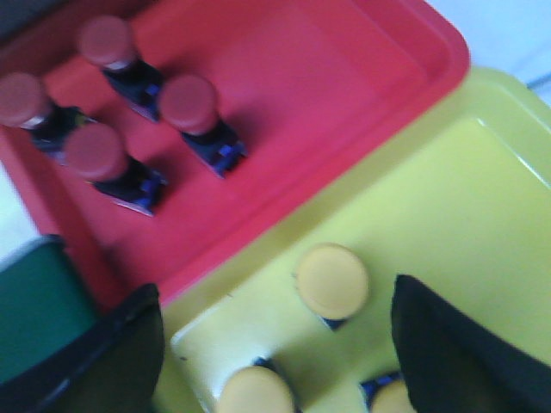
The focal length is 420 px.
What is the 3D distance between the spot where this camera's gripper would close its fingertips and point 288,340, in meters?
0.182

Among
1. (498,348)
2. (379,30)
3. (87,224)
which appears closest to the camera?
(498,348)

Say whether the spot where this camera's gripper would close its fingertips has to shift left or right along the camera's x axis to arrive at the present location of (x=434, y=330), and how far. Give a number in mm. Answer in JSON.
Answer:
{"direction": "right", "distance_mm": 30}

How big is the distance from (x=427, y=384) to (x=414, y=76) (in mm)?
292

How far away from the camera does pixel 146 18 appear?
385mm

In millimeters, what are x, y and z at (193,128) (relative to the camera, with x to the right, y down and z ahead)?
(-49, -42, 263)

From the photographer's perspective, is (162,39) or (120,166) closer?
(120,166)

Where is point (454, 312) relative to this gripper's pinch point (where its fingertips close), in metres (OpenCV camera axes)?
(0.036, -0.007, -0.025)

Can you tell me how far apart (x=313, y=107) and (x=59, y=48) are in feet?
0.723

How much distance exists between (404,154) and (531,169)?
8.9 cm

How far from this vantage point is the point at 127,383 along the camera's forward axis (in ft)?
0.293

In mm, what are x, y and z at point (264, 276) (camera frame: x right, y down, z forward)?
(-6, 57, 302)

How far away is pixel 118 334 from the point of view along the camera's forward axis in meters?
0.086

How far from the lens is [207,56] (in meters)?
0.367

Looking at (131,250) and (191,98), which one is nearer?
(191,98)

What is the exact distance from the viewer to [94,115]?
358mm

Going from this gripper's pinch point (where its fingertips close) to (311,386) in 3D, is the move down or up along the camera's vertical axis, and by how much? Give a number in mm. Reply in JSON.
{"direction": "down", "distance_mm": 91}

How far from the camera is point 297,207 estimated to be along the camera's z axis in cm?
28.5

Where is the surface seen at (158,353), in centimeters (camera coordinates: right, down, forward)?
(-2.9, 3.9, 10.8)

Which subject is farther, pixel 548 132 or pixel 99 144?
pixel 548 132

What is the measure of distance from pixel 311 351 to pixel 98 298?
14.3 centimetres

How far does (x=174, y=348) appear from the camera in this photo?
292mm

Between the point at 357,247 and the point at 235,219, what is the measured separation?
92mm

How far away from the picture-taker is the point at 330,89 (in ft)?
1.131

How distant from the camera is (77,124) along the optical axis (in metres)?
0.310

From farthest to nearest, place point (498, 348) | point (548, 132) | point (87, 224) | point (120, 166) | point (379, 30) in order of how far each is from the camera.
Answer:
point (379, 30) > point (87, 224) > point (548, 132) > point (120, 166) > point (498, 348)

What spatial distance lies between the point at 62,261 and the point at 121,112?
14.9 cm
